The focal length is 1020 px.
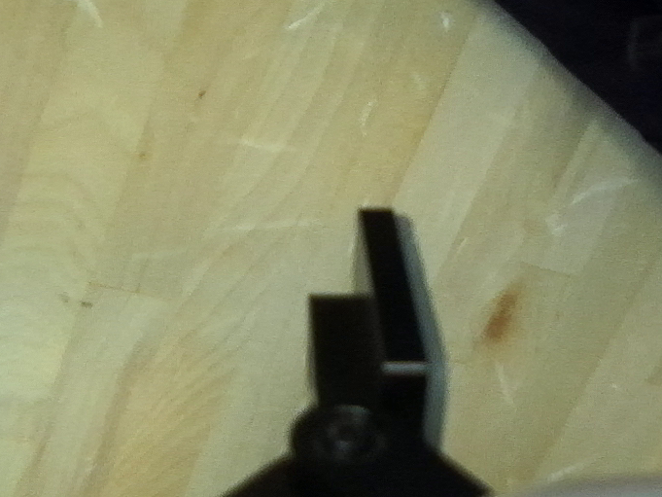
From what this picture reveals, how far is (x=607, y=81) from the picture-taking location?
1.044 ft

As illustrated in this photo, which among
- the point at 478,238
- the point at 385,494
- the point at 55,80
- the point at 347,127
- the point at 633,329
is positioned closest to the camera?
the point at 385,494

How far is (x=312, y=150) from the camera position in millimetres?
307

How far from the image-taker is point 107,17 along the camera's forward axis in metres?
0.267

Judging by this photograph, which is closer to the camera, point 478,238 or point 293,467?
point 293,467

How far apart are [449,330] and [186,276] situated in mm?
100

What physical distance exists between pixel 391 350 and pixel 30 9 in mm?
173

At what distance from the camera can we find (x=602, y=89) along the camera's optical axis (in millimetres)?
322

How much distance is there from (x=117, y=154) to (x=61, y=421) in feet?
0.301

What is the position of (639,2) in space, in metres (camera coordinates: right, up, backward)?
(0.090, 0.072, -0.302)

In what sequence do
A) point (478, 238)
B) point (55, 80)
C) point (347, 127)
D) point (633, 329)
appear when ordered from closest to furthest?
1. point (55, 80)
2. point (347, 127)
3. point (478, 238)
4. point (633, 329)

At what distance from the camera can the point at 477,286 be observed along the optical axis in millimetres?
354

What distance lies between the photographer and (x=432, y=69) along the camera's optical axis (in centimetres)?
30.8

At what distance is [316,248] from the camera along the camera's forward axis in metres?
0.324

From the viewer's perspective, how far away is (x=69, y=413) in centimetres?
31.9

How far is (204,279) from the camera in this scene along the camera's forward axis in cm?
31.4

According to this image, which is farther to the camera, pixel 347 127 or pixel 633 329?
pixel 633 329

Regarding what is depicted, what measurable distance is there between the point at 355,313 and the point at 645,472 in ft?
1.059

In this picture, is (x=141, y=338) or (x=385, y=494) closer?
(x=385, y=494)

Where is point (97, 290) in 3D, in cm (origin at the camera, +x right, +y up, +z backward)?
(-7.0, -1.3, -30.3)

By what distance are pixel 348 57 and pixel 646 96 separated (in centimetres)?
9.6

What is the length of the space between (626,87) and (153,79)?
14.5 cm

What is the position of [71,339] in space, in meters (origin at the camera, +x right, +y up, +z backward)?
(-0.079, -0.028, -0.307)
